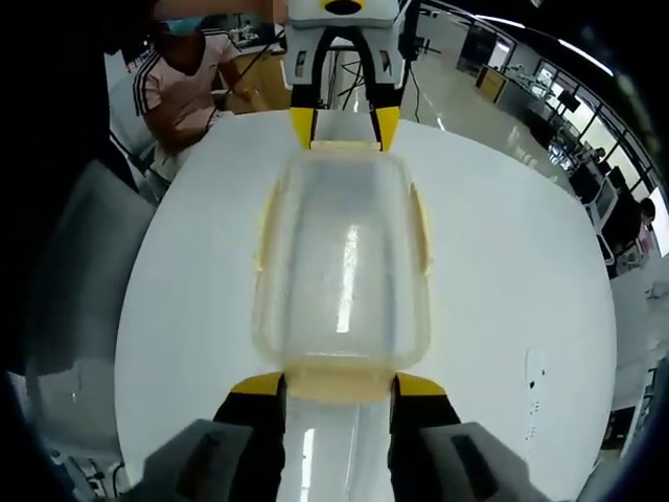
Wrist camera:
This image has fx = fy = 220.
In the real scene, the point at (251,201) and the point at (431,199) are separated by twenty-five centimetres, point to point.
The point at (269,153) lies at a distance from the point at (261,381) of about thirty-three centimetres.
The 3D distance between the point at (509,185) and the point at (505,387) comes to thirty-eight centimetres.
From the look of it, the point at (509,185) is thirty-three centimetres from the camera.
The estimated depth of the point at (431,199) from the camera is twenty-nine centimetres.
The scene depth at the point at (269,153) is thirty-one centimetres.
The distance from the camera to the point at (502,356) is twenty centimetres.
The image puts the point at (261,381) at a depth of nine centimetres.
